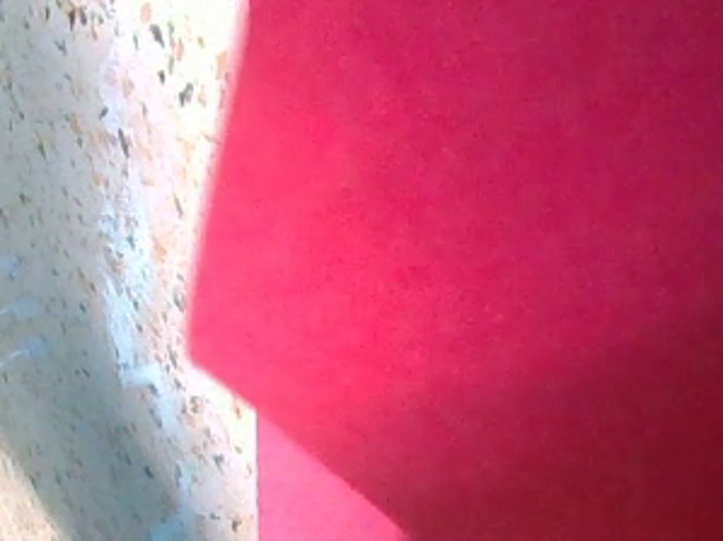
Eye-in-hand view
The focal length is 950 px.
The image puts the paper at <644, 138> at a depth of 2.3in.
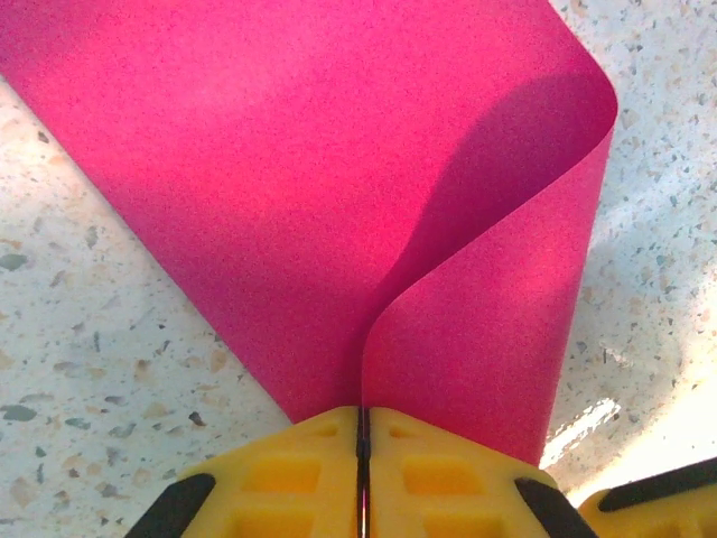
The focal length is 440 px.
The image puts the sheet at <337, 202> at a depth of 3.4in.
